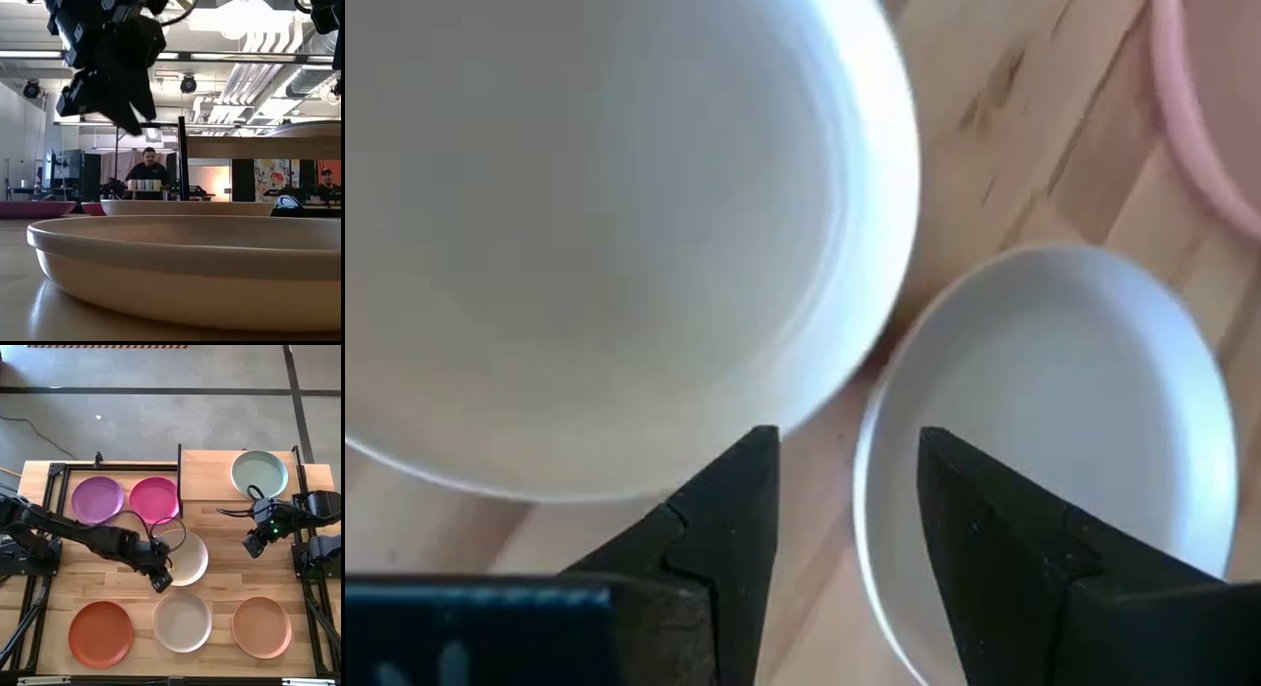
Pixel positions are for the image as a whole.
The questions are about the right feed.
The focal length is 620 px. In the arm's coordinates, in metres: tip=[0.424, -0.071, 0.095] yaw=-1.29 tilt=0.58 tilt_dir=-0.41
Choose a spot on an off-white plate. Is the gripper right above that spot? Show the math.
Off-white plate: pixel (1048, 458)
Spot straight below the gripper: (714, 431)
Gap right in the image ≈ 0.143 m
Gap up in the image ≈ -0.014 m
Image right, in the arm's axes = (cos(yaw), sin(yaw)) = (cos(-1.29), sin(-1.29)) = (0.277, -0.961)
Image up, in the arm's axes = (-sin(yaw), cos(yaw)) = (0.961, 0.277)
Move = gap right · image right + gap up · image up = 0.143 · (0.277, -0.961) + (-0.014) · (0.961, 0.277) = (0.026, -0.141) m
New position = tip + move = (0.424, -0.071) + (0.026, -0.141) = (0.450, -0.212) m
Distance to move = √(0.026² + (-0.141)²) = 0.143 m
Lined up (within 0.02 m)? 0.143 ≥ 0.02, so no
